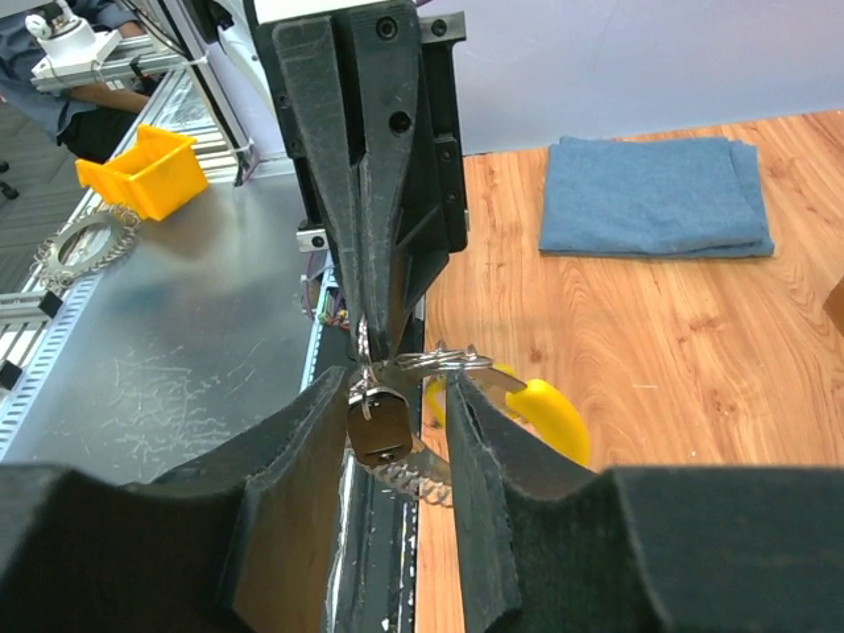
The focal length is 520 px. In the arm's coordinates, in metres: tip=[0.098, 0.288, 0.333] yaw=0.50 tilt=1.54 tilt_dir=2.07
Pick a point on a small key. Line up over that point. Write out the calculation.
Small key: pixel (383, 441)
Where the gripper would land: (402, 399)
Gap right in the picture ≈ -0.008 m
Gap up in the picture ≈ -0.008 m
Picture right, in the arm's axes = (cos(yaw), sin(yaw)) = (cos(0.50), sin(0.50)) = (0.878, 0.479)
Picture up, in the arm's axes = (-sin(yaw), cos(yaw)) = (-0.479, 0.878)
Move = gap right × picture right + gap up × picture up = -0.008 × (0.878, 0.479) + (-0.008) × (-0.479, 0.878) = (-0.003, -0.011) m
Goal = tip + move = (0.098, 0.288) + (-0.003, -0.011) = (0.095, 0.277) m
Distance to move = √((-0.003)² + (-0.011)²) = 0.011 m
Lined up before moving (within 0.02 m)? 0.011 < 0.02, so yes
